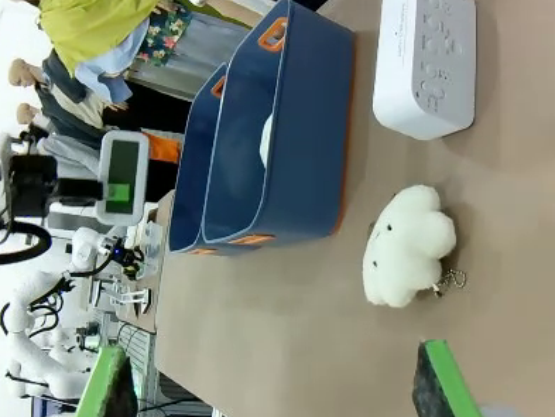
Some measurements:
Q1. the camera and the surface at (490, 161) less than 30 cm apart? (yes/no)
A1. no

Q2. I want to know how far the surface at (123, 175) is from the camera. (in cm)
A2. That's 71.7 cm.

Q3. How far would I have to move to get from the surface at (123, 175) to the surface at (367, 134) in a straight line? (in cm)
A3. Looks like 37.0 cm.

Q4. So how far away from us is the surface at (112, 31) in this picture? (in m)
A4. It's about 1.916 m away.

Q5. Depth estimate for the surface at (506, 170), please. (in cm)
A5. Roughly 34.6 cm from the viewpoint.

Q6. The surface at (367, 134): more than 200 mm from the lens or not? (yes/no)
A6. yes

